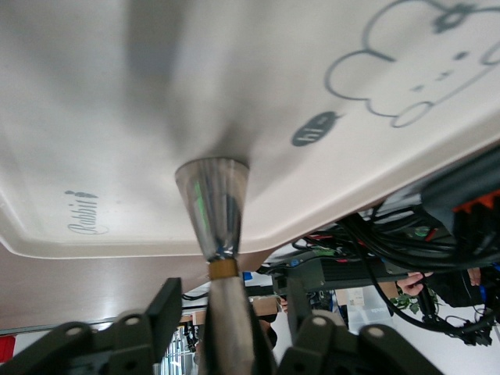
| the silver jigger at pixel [212, 207] offset above or below gripper aim (wrist camera) | up by 0.055 m |
| distance from fingertips to the cream tray at pixel [117, 117] | 0.111 m |
| side shift to align with the silver jigger at pixel [212, 207] | left by 0.009 m |
| estimated depth of the silver jigger at pixel [212, 207] | 0.149 m |
